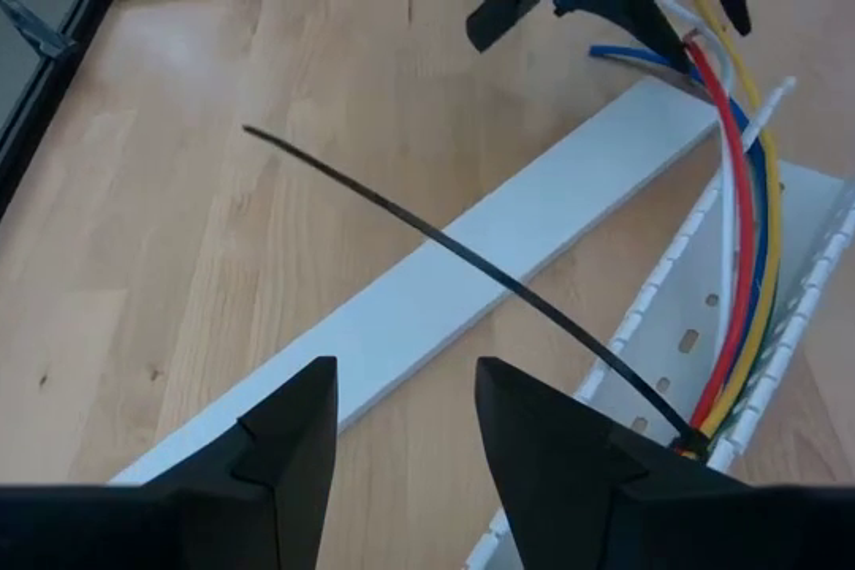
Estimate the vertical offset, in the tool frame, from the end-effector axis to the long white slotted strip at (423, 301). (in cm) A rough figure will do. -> Down by 4cm.
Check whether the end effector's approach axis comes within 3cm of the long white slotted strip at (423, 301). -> No.
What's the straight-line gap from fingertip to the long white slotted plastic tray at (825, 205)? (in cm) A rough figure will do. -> 27cm.
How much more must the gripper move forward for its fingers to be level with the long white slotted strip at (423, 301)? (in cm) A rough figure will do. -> 15cm.
